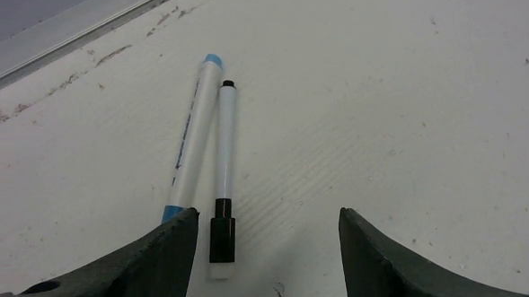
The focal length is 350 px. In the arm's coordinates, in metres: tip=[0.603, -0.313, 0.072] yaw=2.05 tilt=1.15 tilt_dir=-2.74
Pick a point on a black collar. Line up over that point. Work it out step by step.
Black collar: at (223, 208)
Spot straight below the gripper: (262, 227)
Offset right in the picture: about -0.022 m
Offset up in the picture: about 0.008 m
Picture right, in the arm's axes = (cos(yaw), sin(yaw)) = (cos(2.05), sin(2.05)) = (-0.461, 0.887)
Picture up, in the arm's axes = (-sin(yaw), cos(yaw)) = (-0.887, -0.461)
Move = offset right * picture right + offset up * picture up = -0.022 * (-0.461, 0.887) + 0.008 * (-0.887, -0.461) = (0.003, -0.023) m
Goal = tip + move = (0.603, -0.313) + (0.003, -0.023) = (0.606, -0.336) m
Distance to move = sqrt(0.003^2 + (-0.023)^2) = 0.023 m
Lined up already (within 0.02 m)? 0.023 >= 0.02, so no
